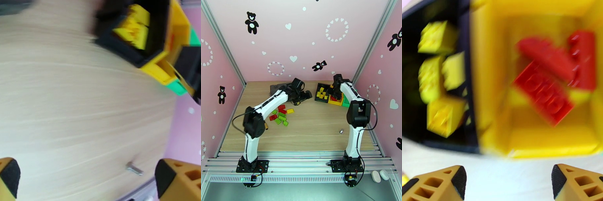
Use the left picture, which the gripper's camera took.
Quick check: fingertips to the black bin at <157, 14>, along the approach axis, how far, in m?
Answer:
0.268 meters
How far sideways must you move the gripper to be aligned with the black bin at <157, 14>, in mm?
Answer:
Right 146 millimeters
